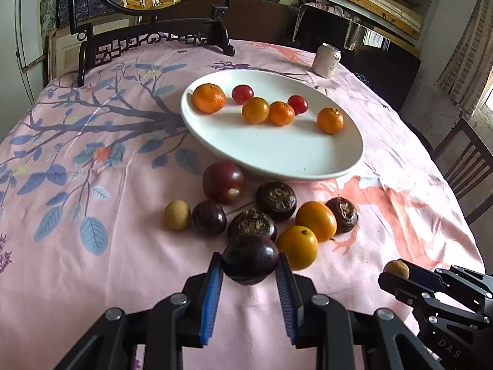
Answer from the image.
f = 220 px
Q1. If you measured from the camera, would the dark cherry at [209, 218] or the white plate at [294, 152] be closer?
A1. The dark cherry

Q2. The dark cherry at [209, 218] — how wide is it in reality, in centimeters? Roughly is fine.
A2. 3 centimeters

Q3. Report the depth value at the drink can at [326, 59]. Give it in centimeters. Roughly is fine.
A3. 45 centimeters

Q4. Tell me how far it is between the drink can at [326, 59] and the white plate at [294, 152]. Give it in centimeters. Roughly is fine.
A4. 38 centimeters

